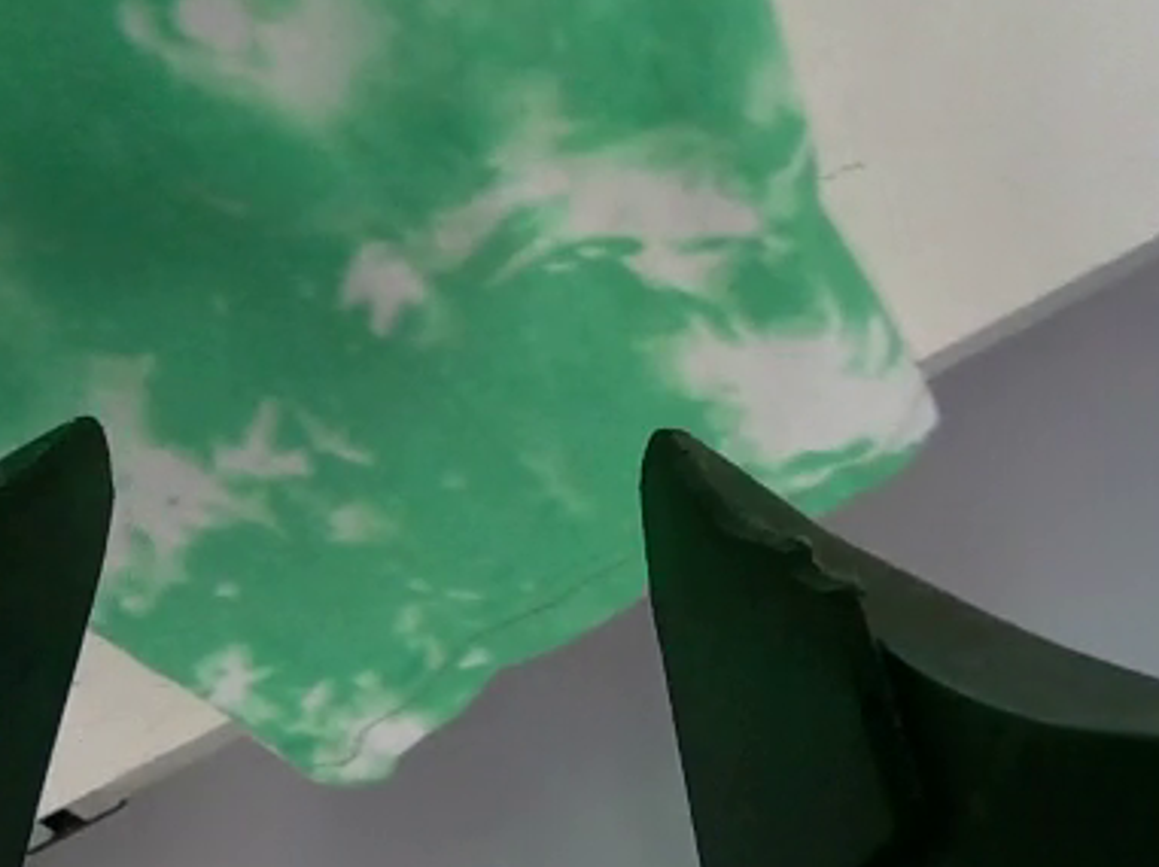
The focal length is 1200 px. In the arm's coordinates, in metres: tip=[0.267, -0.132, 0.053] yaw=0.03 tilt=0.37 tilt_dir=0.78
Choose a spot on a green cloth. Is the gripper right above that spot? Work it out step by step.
Green cloth: at (190, 7)
Where the gripper would land: (310, 274)
Offset right in the image ≈ -0.014 m
Offset up in the image ≈ 0.044 m
Image right, in the arm's axes = (cos(yaw), sin(yaw)) = (cos(0.03), sin(0.03)) = (1.000, 0.030)
Image up, in the arm's axes = (-sin(yaw), cos(yaw)) = (-0.030, 1.000)
Move = offset right × image right + offset up × image up = -0.014 × (1.000, 0.030) + 0.044 × (-0.030, 1.000) = (-0.015, 0.044) m
Target = tip + move = (0.267, -0.132) + (-0.015, 0.044) = (0.252, -0.088) m
Distance to move = √((-0.015)² + 0.044²) = 0.046 m
Lined up (within 0.02 m)? 0.046 ≥ 0.02, so no
